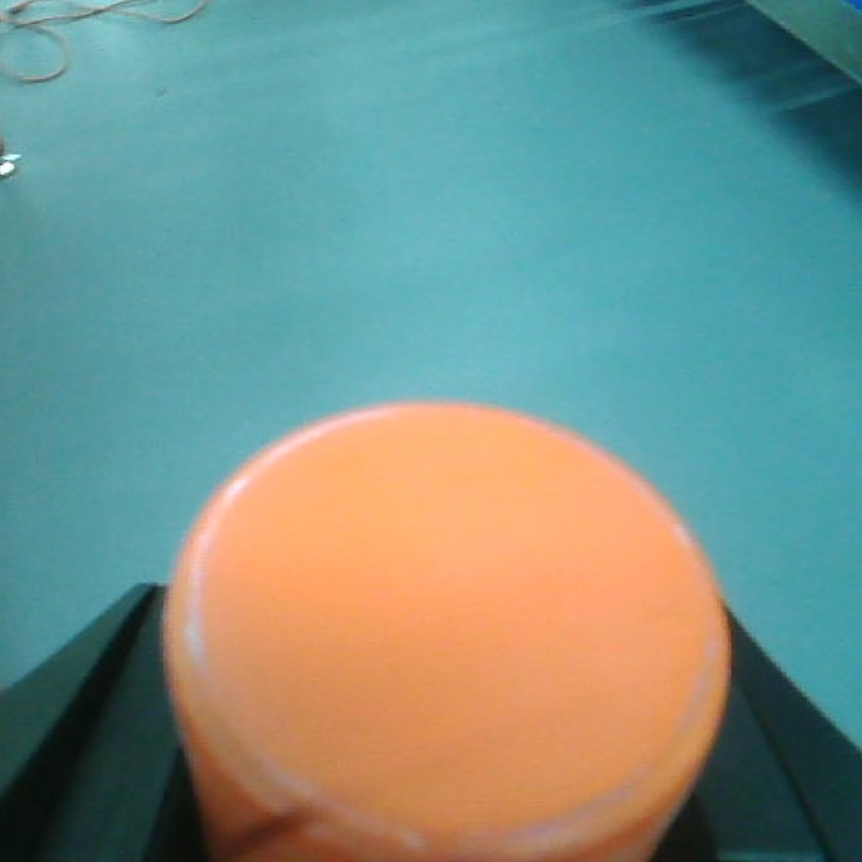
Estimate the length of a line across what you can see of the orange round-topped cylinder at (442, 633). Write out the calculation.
Real size ≈ 5.5 cm
Edge pixels: (166, 633), (726, 633)
Apparent size = 726 - 166 = 560 px
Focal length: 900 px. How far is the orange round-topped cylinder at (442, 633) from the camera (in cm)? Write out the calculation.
Depth = focal length · real size / apparent size = 900 · 5.5 / 560 = 8.8 cm
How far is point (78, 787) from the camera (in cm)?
9.3
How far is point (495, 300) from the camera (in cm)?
162.5
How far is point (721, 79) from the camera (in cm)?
210.4
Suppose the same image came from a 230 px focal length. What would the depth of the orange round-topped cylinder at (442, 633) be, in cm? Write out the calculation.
Depth = focal length · real size / apparent size = 230 · 5.5 / 560 = 2.3 cm
